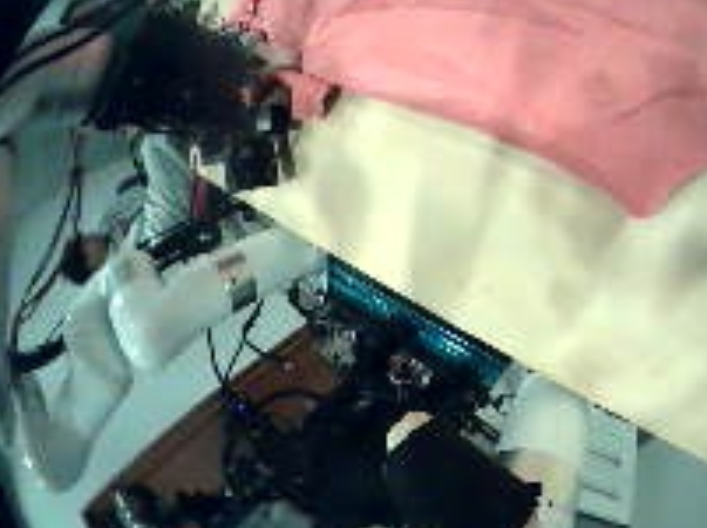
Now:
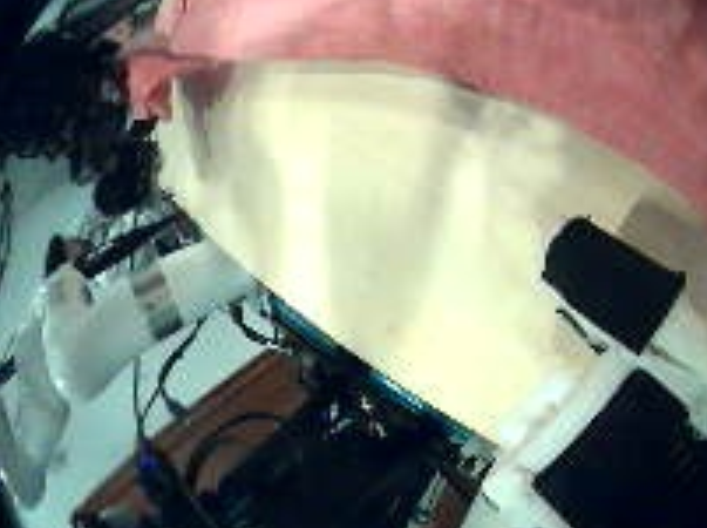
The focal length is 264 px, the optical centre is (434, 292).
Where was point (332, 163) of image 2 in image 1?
[425, 176]
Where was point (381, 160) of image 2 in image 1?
[462, 178]
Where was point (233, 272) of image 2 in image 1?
[306, 252]
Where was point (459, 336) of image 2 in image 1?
[503, 283]
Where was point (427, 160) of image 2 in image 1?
[491, 180]
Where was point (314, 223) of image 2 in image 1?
[405, 214]
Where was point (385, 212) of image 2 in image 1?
[461, 209]
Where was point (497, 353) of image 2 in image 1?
[527, 293]
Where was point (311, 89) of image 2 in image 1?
[410, 126]
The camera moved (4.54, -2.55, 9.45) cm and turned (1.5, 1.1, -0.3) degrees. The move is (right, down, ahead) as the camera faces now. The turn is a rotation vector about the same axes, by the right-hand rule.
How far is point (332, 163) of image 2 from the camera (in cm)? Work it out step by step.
Same point in image 1: (425, 176)
Lens distortion: too large to triangulate
Estimated depth ≈ 13.4 cm
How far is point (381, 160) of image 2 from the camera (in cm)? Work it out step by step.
Same point in image 1: (462, 178)
Lens distortion: too large to triangulate
Estimated depth ≈ 11.9 cm
